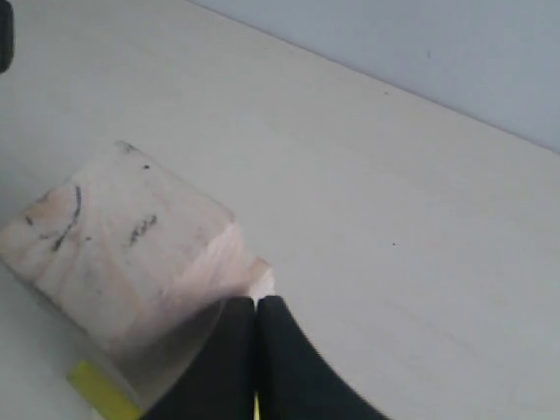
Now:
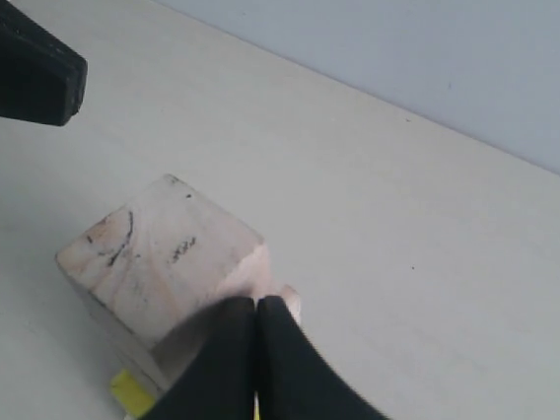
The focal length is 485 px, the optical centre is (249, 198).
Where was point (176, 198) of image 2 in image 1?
[132, 169]
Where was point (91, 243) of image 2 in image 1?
[31, 224]
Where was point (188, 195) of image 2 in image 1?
[146, 166]
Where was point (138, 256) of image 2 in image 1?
[88, 239]
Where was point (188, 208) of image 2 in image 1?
[146, 181]
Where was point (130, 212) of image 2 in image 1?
[77, 186]
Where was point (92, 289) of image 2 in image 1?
[34, 279]
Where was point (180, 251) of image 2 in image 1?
[139, 233]
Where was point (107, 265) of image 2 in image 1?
[52, 251]
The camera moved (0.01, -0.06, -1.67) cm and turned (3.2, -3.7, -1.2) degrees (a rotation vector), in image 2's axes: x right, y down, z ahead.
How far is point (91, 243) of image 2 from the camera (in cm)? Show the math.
In image 1: (31, 224)
Lens distortion: small
With the camera's turn undone = (31, 224) rotated by (-3.2, 3.7, 1.2) degrees = (66, 246)
Shift in x = 66 - 91 = -25 px
Pixels from centre = 66 - 249 = -183 px
Depth = (focal length * move right - pixels from centre * move ahead) / shift = (485 * 0.01 - (-183) * (-1.67)) / (-25) = (4.85 - 305.61) / (-25) = -300.76 / (-25) = 12.0 cm
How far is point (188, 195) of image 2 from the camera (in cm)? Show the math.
In image 1: (146, 166)
Lens distortion: small
With the camera's turn undone = (146, 166) rotated by (-3.2, 3.7, 1.2) degrees = (179, 192)
Shift in x = 179 - 188 = -9 px, too small to triangulate
Depth by eye: about 13.5 cm
